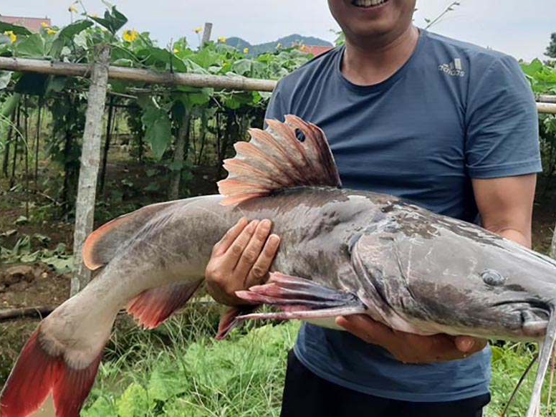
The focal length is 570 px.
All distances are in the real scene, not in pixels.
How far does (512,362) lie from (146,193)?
4780 mm

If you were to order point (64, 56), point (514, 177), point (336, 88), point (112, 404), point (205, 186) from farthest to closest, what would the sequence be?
point (205, 186), point (64, 56), point (112, 404), point (336, 88), point (514, 177)

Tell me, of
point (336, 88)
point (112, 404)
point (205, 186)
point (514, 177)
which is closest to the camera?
point (514, 177)

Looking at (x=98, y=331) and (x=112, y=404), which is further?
(x=112, y=404)

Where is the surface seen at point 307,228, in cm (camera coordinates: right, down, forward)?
(7, 5, 128)

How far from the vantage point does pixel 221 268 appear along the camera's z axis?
4.49ft

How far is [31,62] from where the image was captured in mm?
3601

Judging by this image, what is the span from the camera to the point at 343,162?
56.6 inches

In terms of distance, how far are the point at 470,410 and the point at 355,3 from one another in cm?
102

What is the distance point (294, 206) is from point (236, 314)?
12.6 inches

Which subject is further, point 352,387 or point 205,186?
point 205,186

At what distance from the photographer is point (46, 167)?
7.88 m

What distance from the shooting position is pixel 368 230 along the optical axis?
1.15 metres

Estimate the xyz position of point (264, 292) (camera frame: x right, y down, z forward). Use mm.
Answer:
(-26, 162, 1090)

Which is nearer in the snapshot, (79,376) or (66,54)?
(79,376)

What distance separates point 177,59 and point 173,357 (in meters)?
2.01

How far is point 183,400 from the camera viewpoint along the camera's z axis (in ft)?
9.55

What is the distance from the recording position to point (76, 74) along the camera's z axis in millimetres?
3723

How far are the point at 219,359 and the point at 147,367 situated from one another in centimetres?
60

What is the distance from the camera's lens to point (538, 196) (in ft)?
27.2

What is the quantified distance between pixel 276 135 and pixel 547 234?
654 cm

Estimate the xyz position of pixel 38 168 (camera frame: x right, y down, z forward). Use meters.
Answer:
(-3.30, -0.55, 7.74)

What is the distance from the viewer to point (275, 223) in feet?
4.43
